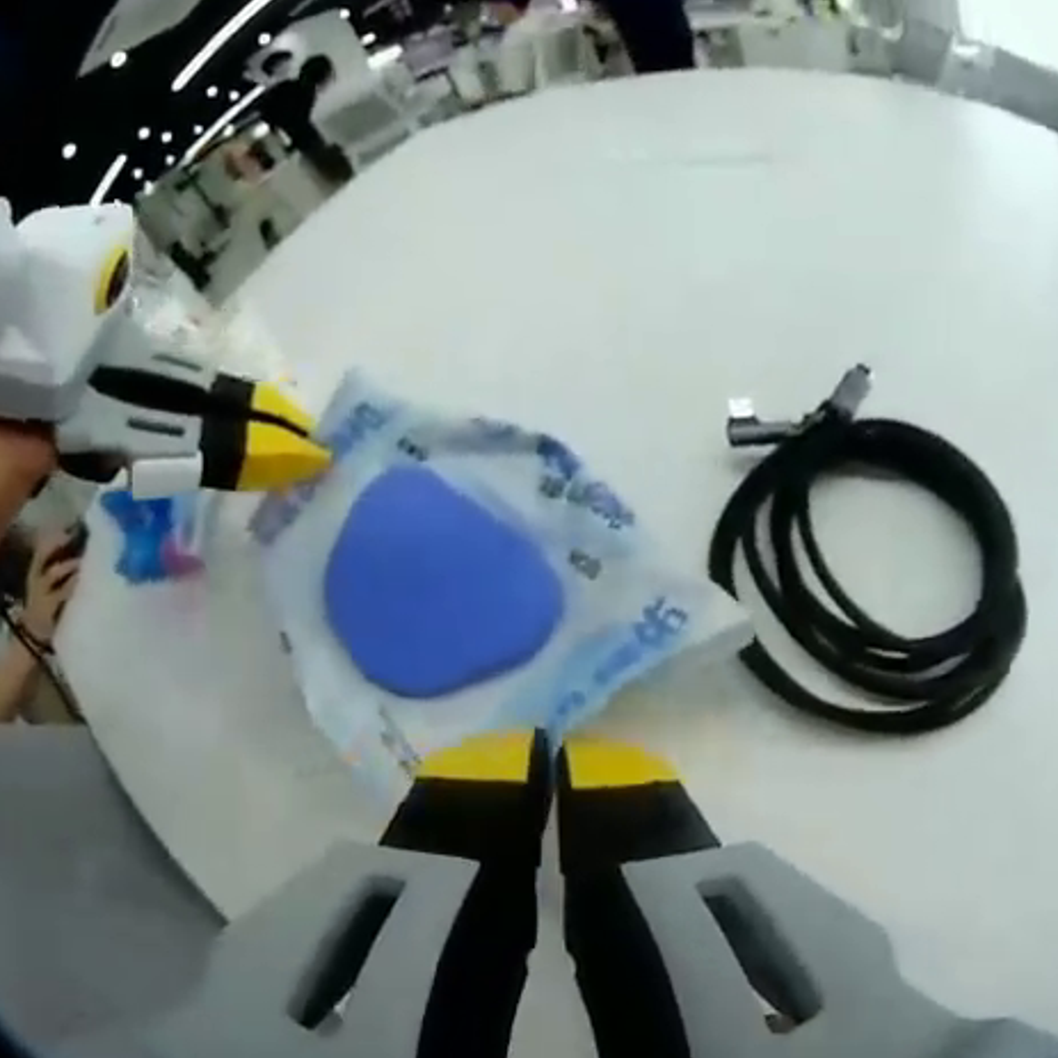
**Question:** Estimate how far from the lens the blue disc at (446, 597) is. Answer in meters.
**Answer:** 0.159 m

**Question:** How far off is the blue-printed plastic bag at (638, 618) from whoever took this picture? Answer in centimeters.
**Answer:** 12.7 cm

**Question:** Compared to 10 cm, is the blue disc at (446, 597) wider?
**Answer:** No

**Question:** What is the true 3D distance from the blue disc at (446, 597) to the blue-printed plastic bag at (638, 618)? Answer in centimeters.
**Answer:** 6.6 cm

